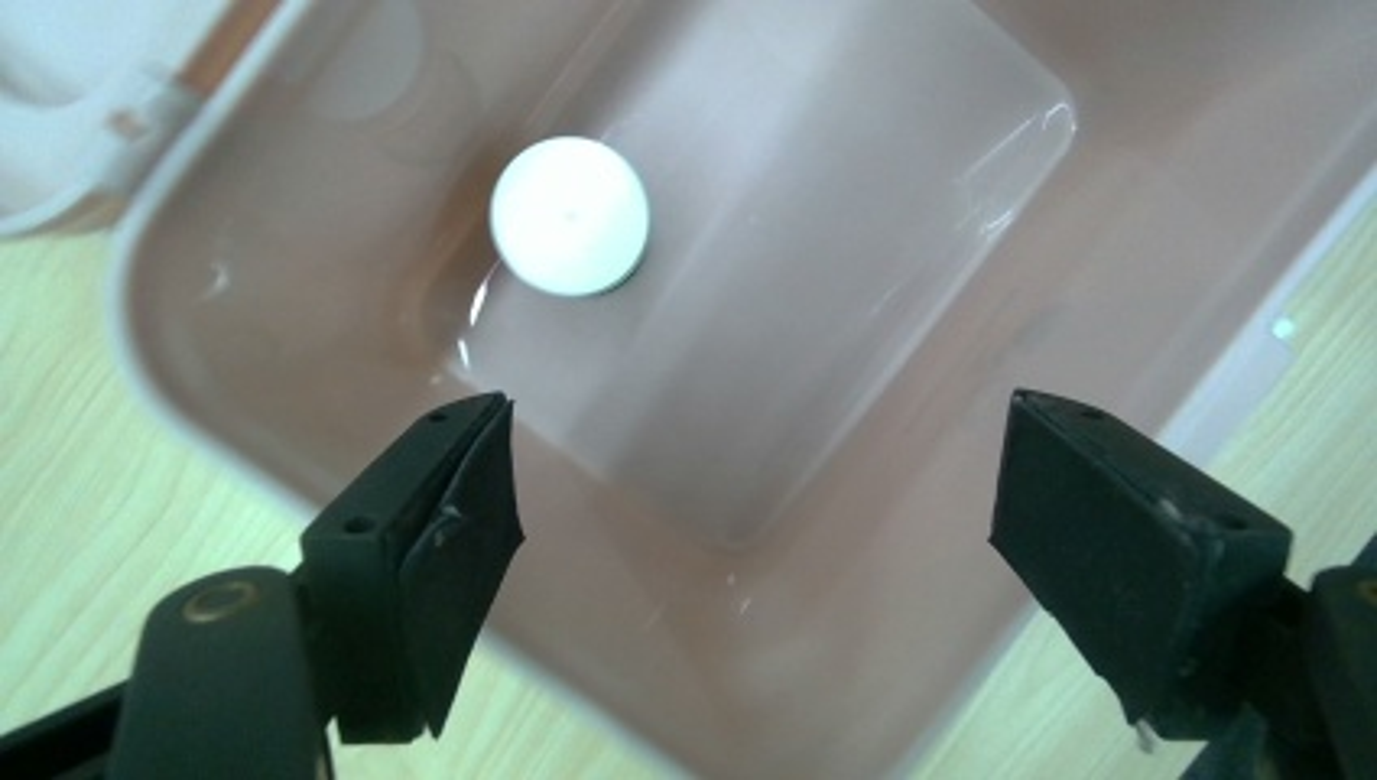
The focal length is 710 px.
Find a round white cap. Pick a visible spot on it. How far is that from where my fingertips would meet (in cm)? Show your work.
Where the fingertips would meet: pixel (748, 437), depth ≈ 11.4 cm
Round white cap: pixel (569, 216), depth ≈ 18.0 cm
Forward = object depth - fingertip depth = 18.0 - 11.4 = 6.6 cm
Right of the fingertips ≈ -4.0 cm
Down from the fingertips ≈ -5.2 cm
Straight-line distance = √(forward² + right² + down²) = √(6.6² + (-4.0)² + (-5.2)²) = 9.3 cm
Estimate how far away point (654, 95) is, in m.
0.23
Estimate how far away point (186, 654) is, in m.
0.06
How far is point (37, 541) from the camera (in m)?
0.23
